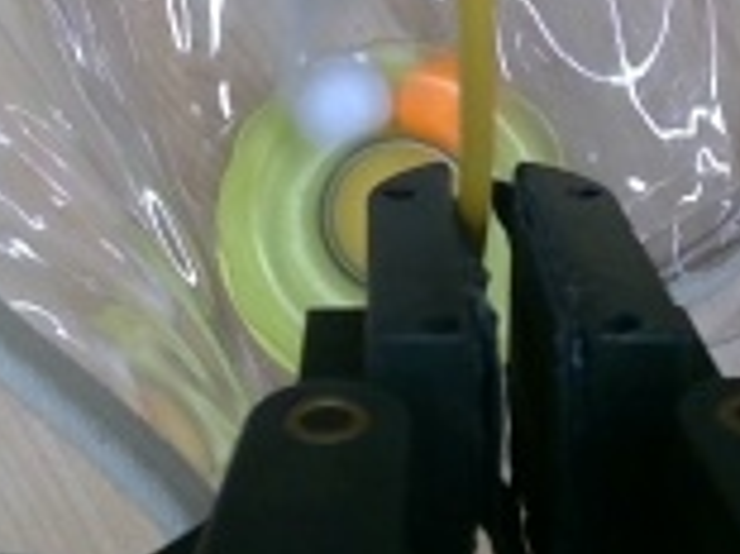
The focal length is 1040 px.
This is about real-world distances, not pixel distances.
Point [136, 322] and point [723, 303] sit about 0.171 m from each other.
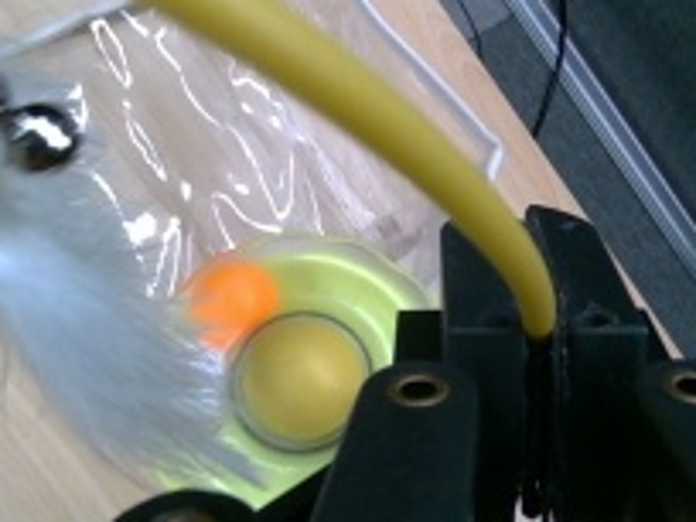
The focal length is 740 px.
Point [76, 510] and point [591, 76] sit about 1.249 m from each other.
